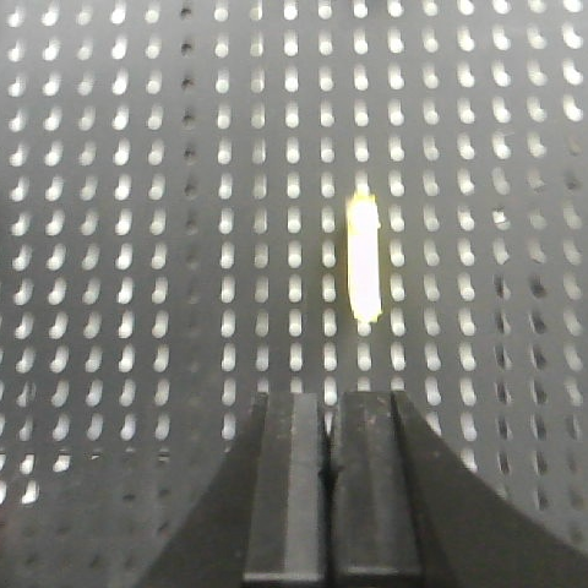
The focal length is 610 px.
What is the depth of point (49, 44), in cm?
28.5
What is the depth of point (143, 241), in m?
0.283
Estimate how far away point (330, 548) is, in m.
0.076
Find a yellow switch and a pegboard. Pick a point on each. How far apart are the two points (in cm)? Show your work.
Yellow switch: at (361, 207), depth ~ 27.0 cm
Pegboard: at (161, 156), depth ~ 28.3 cm
Offset in the image plane ~ 9.6 cm
Depth offset = 28.3 - 27.0 = 1.3 cm
Distance = sqrt(offset in the image plane**2 + depth offset**2) = sqrt(9.6**2 + 1.3**2) = 9.7 cm
